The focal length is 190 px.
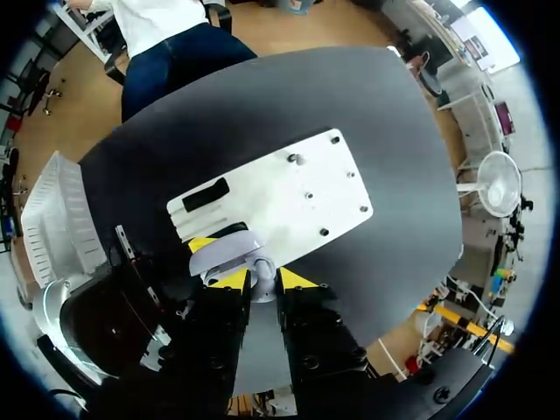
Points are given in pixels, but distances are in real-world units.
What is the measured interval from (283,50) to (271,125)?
125.8cm

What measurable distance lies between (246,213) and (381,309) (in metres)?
0.35

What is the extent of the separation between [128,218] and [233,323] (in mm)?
289

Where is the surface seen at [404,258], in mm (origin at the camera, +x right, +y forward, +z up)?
(286, 305, -116)

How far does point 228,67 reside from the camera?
0.859 feet

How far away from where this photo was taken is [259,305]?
0.27 m

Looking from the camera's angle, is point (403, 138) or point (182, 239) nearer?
point (182, 239)

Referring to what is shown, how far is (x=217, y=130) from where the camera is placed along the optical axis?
26.2 centimetres

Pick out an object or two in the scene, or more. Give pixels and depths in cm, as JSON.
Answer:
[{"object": "small grey earbud", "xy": [261, 282], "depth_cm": 10.9}]

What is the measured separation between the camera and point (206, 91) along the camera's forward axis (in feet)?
0.85

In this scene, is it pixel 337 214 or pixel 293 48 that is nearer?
pixel 337 214

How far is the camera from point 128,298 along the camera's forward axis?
0.353ft

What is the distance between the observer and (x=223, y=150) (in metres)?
0.26

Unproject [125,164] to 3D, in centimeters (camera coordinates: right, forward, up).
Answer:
(-25.0, 24.4, 6.8)

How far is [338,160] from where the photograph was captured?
0.28 m

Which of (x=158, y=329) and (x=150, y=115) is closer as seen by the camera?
(x=158, y=329)

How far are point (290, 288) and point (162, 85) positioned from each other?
2.476 ft

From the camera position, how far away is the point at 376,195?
29.1cm
